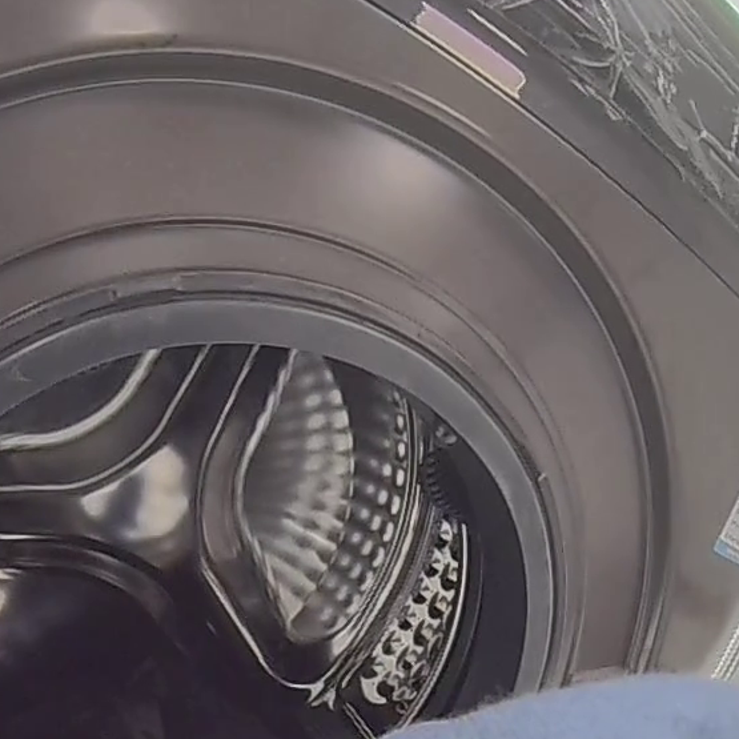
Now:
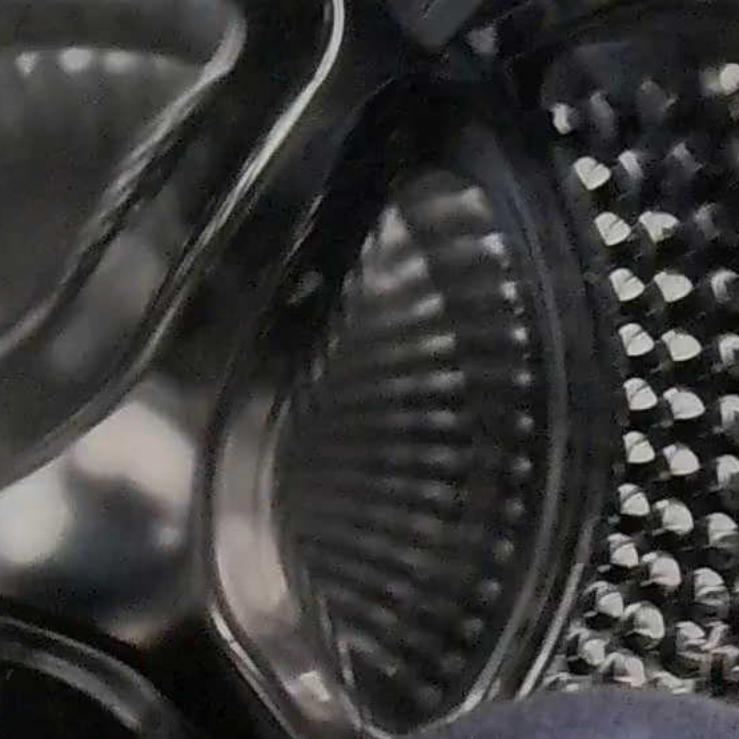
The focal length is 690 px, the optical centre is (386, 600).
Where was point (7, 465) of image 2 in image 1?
[94, 477]
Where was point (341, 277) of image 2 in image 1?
[268, 378]
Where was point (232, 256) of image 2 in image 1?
[209, 373]
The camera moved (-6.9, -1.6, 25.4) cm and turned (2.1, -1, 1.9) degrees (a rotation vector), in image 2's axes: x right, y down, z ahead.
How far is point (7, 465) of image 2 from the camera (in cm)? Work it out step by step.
In image 1: (94, 477)
Lens distortion: too large to triangulate
Depth: about 22.8 cm
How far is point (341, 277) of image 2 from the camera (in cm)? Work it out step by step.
In image 1: (268, 378)
Lens distortion: too large to triangulate
Depth: about 27.0 cm
